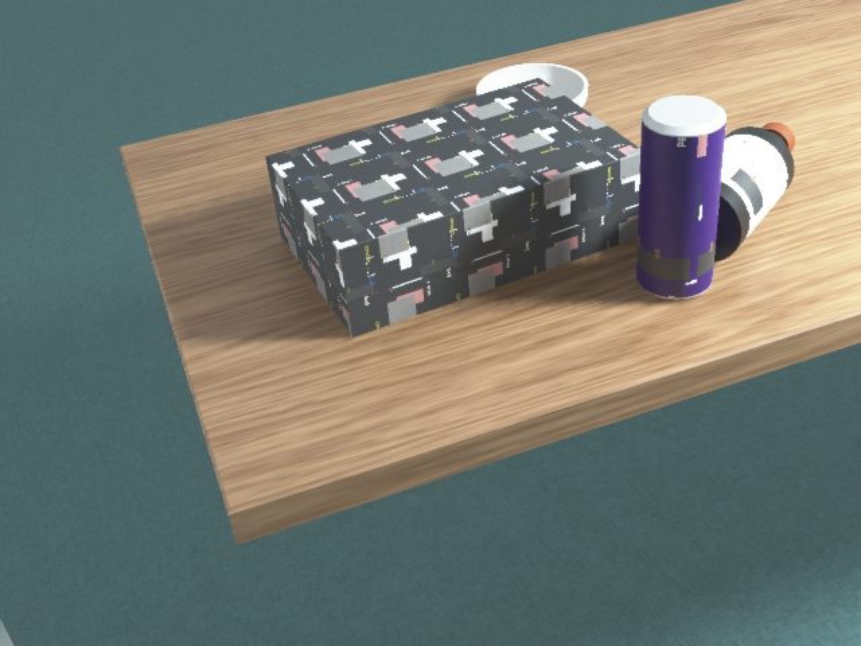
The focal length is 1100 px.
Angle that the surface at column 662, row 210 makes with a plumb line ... 0 degrees
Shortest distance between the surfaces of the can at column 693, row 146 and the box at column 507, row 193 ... 34mm
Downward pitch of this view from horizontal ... 37 degrees
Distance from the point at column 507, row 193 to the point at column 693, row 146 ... 133mm
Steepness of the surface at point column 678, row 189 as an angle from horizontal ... 90 degrees
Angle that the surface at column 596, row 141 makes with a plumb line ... 90 degrees
